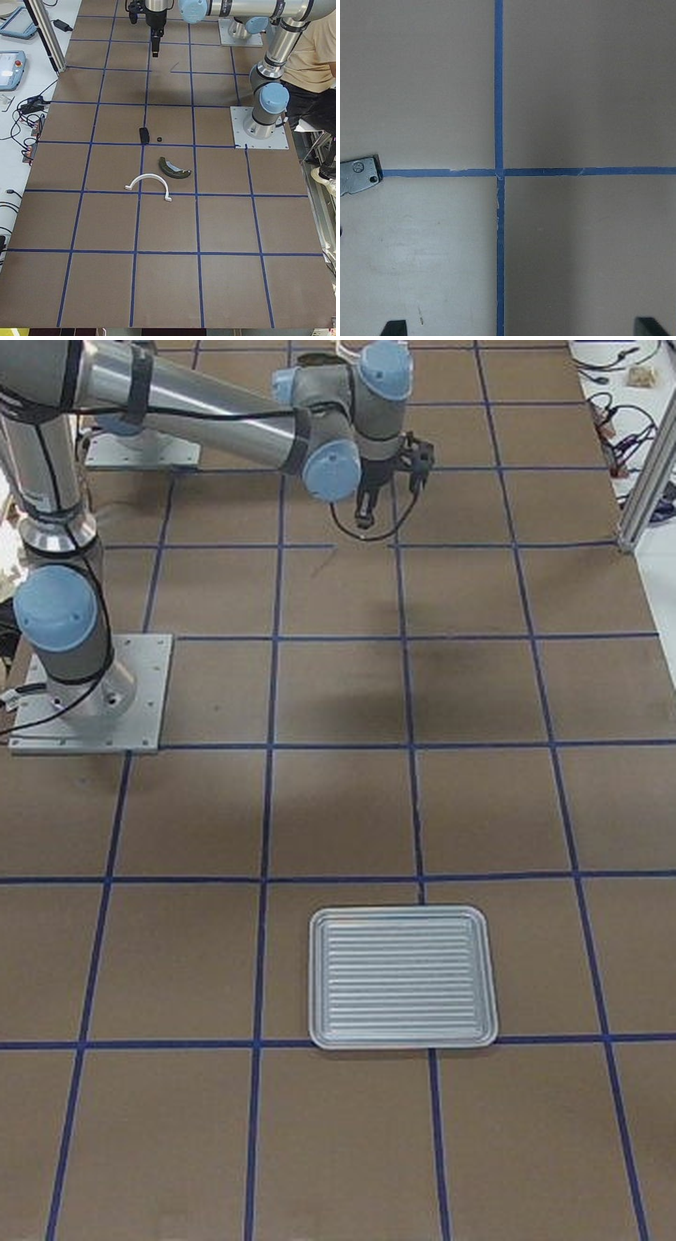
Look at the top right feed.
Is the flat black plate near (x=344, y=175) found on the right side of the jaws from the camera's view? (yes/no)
no
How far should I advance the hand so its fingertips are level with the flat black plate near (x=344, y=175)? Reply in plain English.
Moving straight along its axis, the tool tip reaches the level of the flat black plate near (x=344, y=175) after 11.9 in.
